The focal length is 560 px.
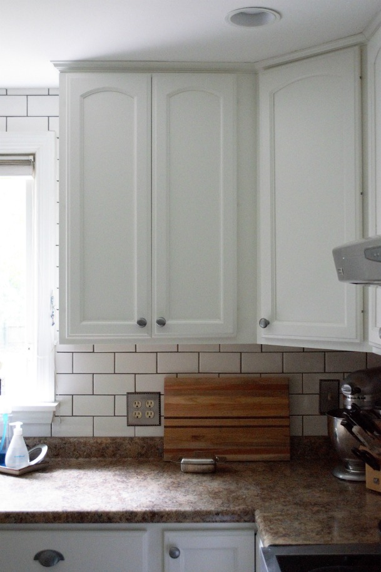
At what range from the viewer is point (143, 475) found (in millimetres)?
2055

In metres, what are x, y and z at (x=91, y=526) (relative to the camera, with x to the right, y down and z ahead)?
(-0.31, 0.75, 1.75)

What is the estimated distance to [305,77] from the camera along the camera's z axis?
6.10 feet

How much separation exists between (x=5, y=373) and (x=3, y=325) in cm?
20

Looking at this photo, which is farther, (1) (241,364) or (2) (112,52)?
(1) (241,364)

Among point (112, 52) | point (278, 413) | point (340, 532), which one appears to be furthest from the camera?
point (278, 413)

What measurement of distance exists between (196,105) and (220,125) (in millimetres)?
109

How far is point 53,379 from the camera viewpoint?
2.31 meters

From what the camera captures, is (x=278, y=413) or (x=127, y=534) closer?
(x=127, y=534)

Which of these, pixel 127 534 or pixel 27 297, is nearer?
pixel 127 534

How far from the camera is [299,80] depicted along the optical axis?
1.87m

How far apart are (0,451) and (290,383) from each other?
3.88 feet

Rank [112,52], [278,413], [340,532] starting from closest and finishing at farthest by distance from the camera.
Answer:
[340,532], [112,52], [278,413]

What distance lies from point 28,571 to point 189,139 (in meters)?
1.51

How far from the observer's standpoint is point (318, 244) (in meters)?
1.83

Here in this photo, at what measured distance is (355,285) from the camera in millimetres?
1749

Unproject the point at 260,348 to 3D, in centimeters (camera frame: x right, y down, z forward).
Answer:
(29, 26, 230)

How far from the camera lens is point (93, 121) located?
1960 millimetres

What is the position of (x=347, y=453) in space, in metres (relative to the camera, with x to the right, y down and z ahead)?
(0.56, 0.60, 2.00)

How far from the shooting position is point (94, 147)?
1.96 meters

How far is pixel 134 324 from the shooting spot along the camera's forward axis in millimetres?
1946

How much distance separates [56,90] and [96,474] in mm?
1545

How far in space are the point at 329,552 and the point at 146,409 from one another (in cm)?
102
